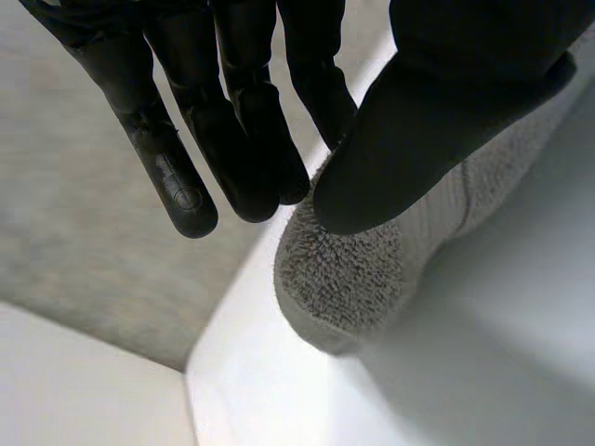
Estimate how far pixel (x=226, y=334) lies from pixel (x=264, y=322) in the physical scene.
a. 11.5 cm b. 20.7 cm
a

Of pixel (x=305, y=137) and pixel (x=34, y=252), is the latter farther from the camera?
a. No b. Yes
a

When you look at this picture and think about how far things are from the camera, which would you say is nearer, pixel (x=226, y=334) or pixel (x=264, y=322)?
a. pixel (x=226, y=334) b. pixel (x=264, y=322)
b

